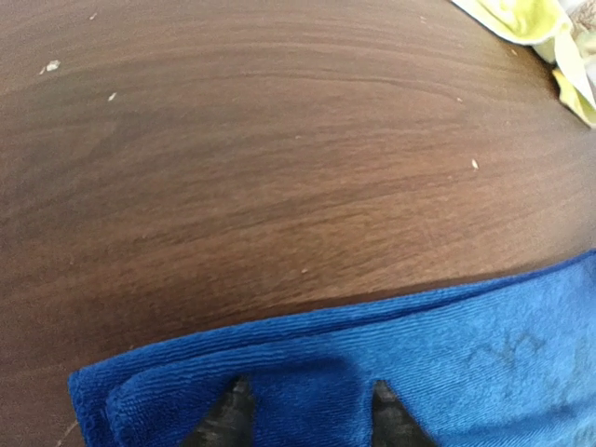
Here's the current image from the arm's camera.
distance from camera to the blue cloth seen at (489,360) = 121mm
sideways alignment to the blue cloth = 84mm right
